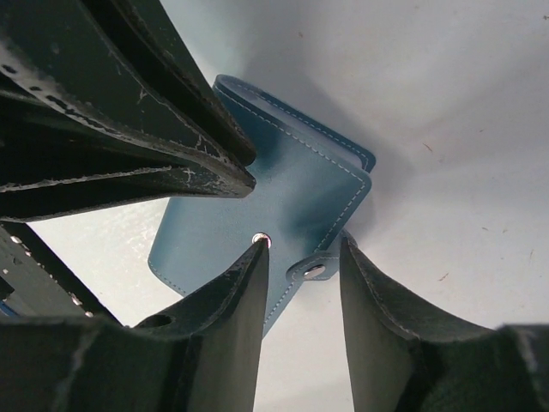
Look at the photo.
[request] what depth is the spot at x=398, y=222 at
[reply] Approx. 0.174 meters
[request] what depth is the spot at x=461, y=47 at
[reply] Approx. 0.133 meters
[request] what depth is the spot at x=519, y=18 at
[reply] Approx. 0.124 meters
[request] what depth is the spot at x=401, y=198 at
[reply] Approx. 0.168 meters
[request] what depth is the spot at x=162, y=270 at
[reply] Approx. 0.192 meters
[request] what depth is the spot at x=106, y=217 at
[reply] Approx. 0.219 meters
